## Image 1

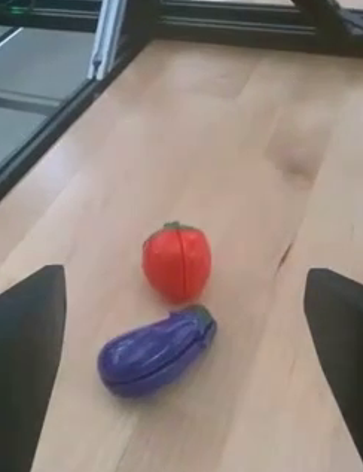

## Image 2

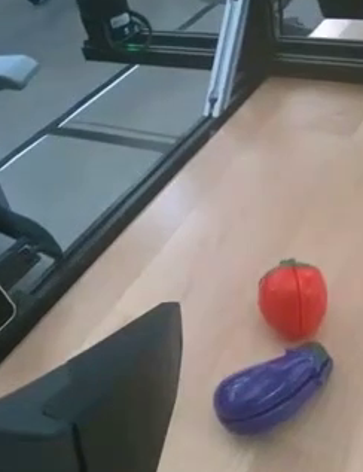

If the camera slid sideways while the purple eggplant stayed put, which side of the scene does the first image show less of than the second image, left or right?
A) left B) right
A
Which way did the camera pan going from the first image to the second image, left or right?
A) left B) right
A
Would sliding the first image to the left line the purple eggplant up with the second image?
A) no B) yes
A
